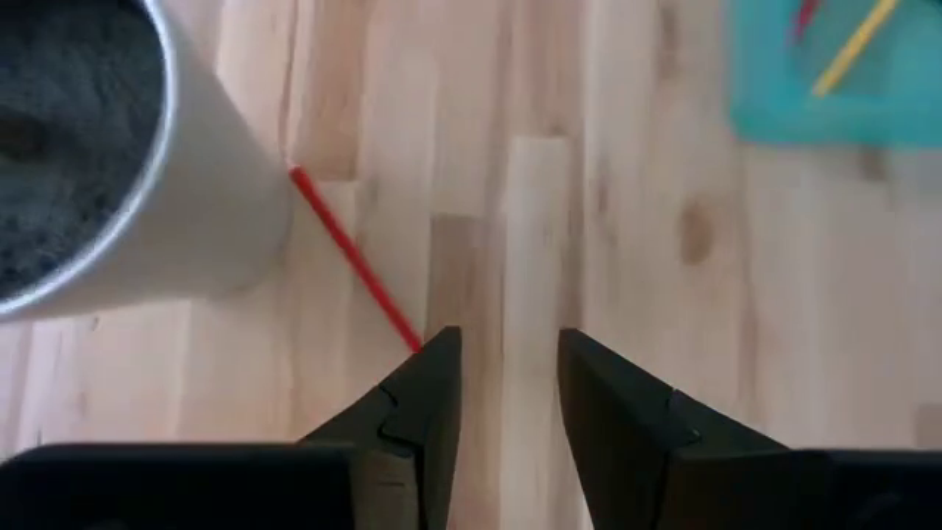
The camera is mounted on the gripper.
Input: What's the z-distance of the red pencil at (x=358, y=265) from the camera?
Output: Approximately 26.8 centimetres
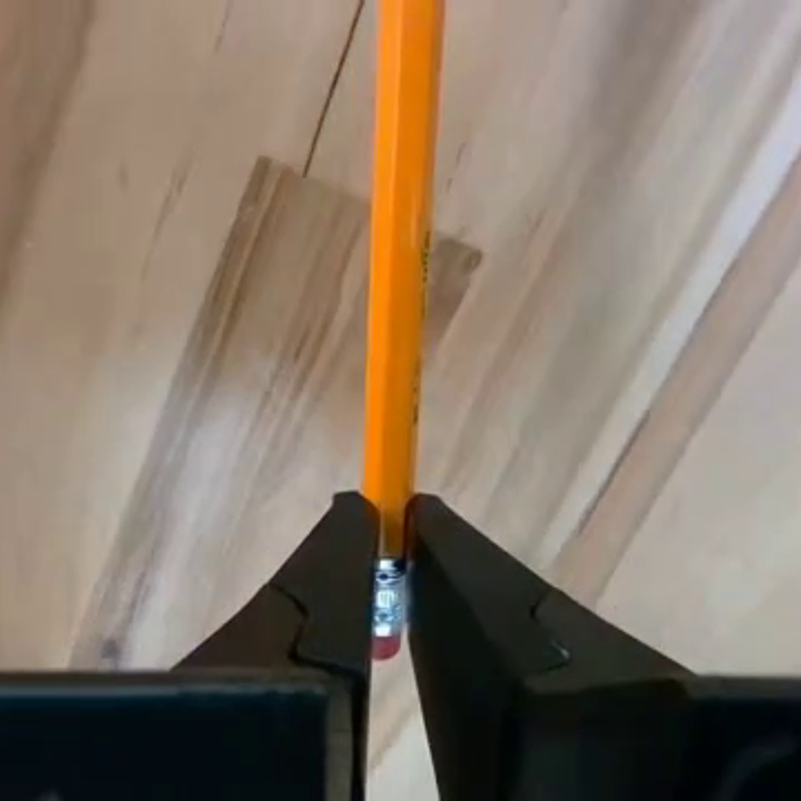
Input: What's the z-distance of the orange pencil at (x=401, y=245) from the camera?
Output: Approximately 8.9 centimetres
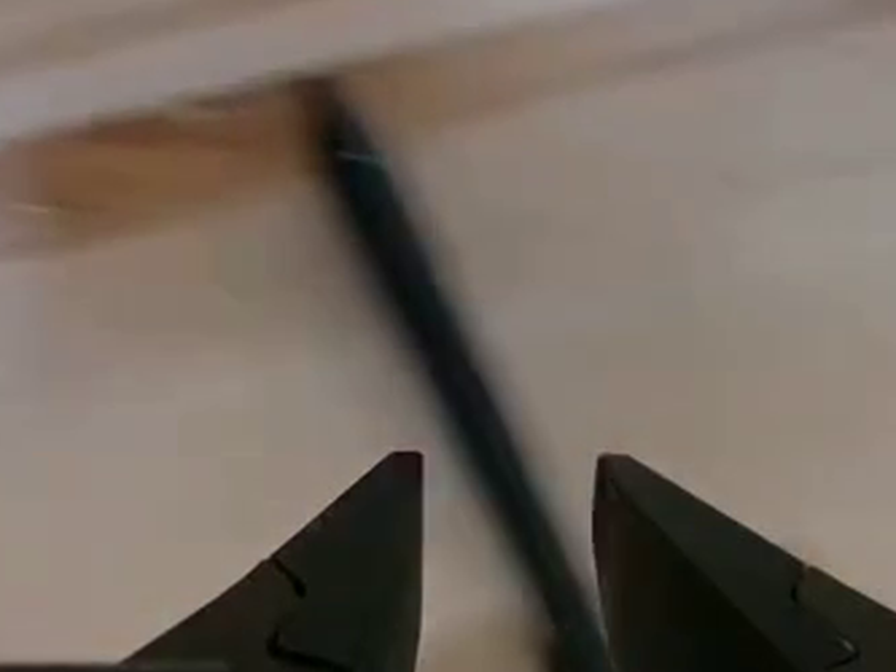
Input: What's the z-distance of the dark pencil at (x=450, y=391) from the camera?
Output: Approximately 13.5 centimetres
